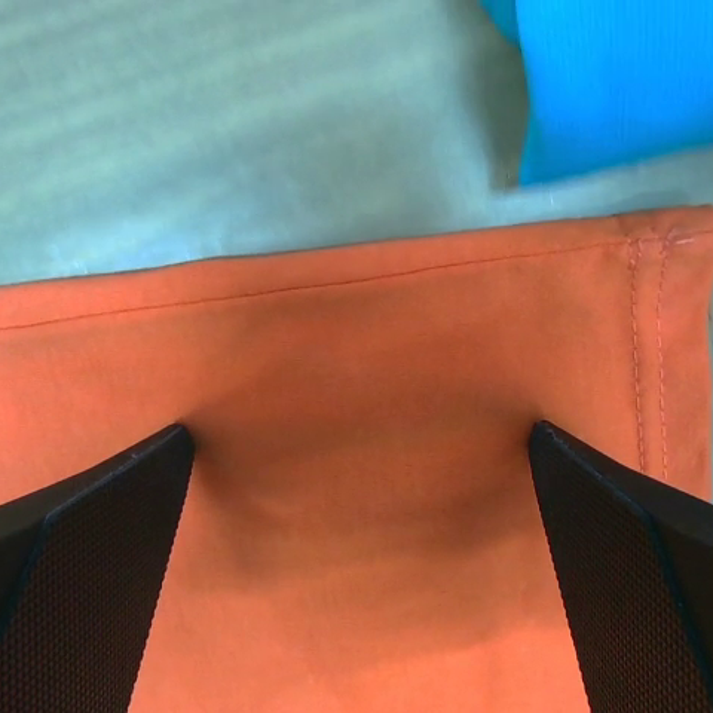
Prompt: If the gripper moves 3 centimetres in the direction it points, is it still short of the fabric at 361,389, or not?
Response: no

